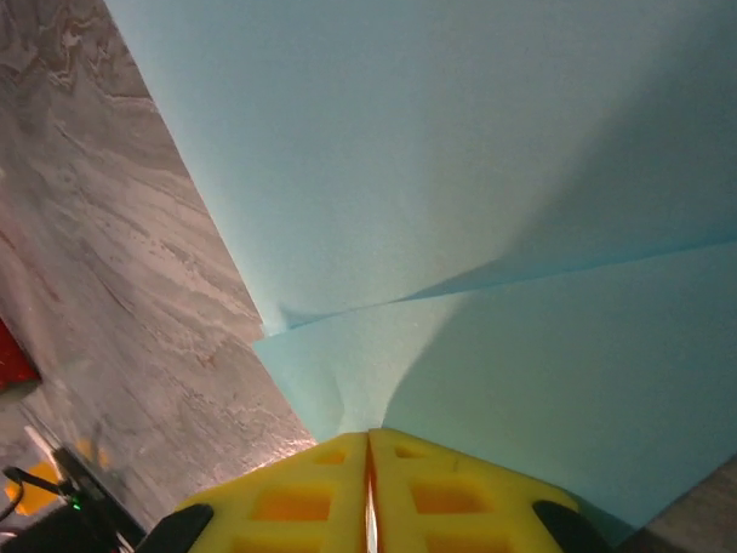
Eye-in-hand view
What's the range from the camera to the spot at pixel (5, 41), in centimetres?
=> 15.1 centimetres
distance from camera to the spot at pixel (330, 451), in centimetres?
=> 8.1 centimetres
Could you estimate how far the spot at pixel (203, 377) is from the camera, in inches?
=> 5.6 inches
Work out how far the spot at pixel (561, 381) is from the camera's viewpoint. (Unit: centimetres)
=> 6.0 centimetres
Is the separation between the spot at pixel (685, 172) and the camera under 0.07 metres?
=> yes
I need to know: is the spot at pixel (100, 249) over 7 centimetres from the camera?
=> yes
